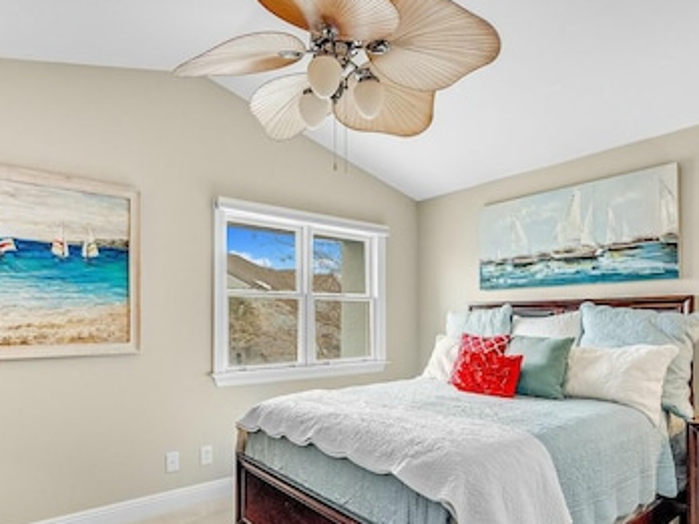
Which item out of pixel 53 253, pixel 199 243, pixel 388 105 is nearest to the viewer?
pixel 388 105

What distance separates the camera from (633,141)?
10.5 ft

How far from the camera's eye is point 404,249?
14.5 ft

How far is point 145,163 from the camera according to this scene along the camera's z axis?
3.00 metres

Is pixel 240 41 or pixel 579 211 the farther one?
pixel 579 211

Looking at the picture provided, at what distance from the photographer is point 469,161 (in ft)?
12.4

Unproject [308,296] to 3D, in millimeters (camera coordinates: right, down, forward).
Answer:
(-319, 283, 3758)

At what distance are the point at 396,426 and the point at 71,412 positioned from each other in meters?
1.86

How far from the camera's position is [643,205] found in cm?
311

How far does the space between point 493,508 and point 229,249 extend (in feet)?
8.22

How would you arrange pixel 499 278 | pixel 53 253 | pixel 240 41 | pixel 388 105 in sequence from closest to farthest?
pixel 240 41
pixel 388 105
pixel 53 253
pixel 499 278

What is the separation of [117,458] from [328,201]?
228 cm

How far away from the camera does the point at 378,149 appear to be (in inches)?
153

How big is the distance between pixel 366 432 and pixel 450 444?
0.36 m

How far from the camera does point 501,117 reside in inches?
126

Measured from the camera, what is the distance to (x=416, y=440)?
1685mm

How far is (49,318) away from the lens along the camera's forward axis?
257 centimetres

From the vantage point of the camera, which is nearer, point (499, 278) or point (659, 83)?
point (659, 83)

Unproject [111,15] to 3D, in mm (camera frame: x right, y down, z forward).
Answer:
(-1054, -1066, 2312)

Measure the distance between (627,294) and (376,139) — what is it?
198 centimetres

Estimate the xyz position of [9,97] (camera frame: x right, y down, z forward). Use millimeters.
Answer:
(-1728, -812, 2596)

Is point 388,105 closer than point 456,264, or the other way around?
point 388,105

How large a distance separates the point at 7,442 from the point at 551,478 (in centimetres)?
255
